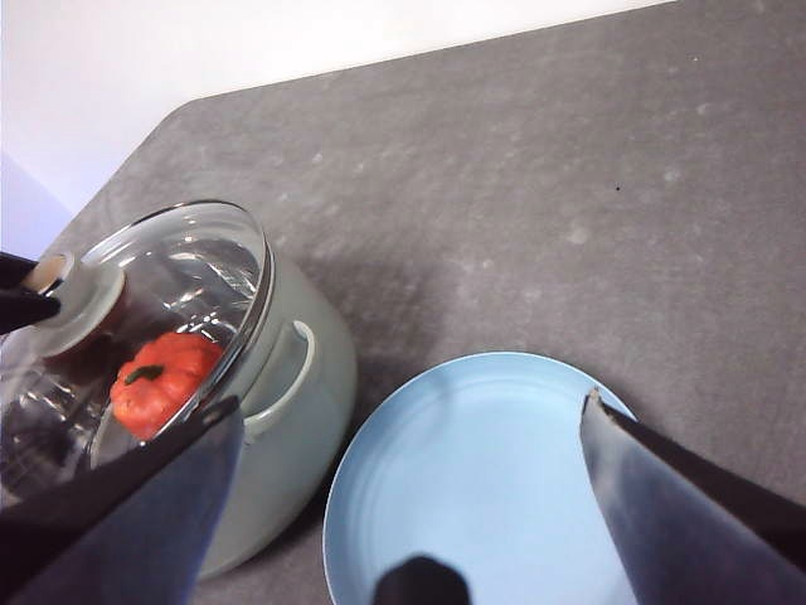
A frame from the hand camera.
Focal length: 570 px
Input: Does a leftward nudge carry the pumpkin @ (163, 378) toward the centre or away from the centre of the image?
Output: Away from the centre.
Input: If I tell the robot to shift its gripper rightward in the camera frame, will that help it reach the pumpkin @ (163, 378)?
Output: No.
